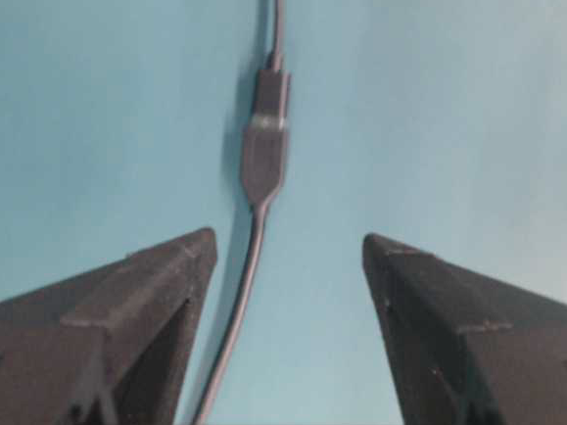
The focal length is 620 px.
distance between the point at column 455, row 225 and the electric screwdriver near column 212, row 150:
Not in the image.
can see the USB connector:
Yes.
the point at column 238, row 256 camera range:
10 in.
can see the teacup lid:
No.
